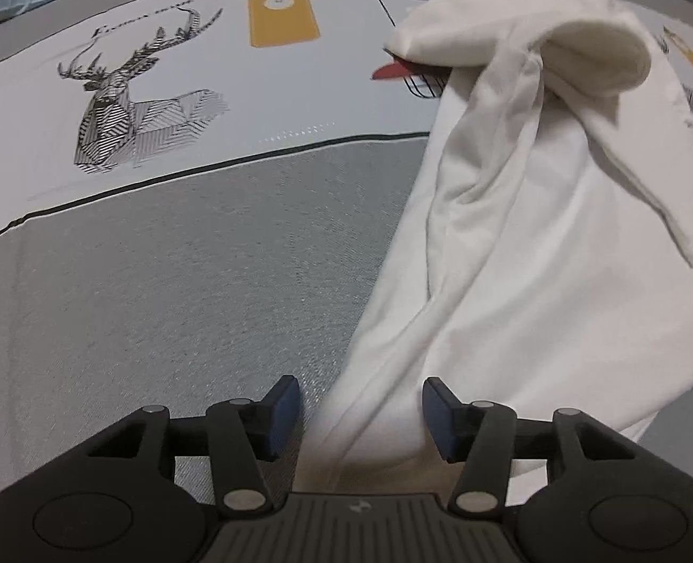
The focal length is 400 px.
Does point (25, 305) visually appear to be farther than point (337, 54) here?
No

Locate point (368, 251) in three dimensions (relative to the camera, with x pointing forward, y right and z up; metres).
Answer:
(0.210, 0.011, 0.016)

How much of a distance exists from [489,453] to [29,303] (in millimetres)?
262

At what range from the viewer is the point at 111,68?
0.28 m

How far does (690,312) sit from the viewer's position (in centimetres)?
17.7

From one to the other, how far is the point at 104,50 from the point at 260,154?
0.25m

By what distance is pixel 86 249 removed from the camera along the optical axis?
0.683ft

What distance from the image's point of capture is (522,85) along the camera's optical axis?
18.3cm

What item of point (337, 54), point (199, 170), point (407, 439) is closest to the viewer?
point (407, 439)

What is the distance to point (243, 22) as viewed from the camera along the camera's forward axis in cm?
29.8

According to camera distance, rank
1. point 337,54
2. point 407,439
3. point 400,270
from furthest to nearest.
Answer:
point 337,54 > point 400,270 > point 407,439

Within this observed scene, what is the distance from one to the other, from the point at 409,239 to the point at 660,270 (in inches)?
6.66

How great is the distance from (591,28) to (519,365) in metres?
0.21

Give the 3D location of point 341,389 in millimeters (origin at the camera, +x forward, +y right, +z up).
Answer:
(162, -2, -45)

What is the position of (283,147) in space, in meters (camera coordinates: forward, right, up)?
(0.237, -0.040, 0.084)

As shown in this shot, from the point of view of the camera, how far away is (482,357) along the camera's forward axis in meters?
0.17

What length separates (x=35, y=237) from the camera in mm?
211

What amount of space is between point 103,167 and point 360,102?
7.30 inches

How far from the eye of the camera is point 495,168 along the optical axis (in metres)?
0.18

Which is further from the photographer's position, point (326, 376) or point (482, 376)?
point (326, 376)

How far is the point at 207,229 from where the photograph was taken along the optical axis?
0.21m

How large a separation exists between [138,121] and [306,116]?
0.13m

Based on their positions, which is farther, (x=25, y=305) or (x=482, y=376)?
(x=25, y=305)
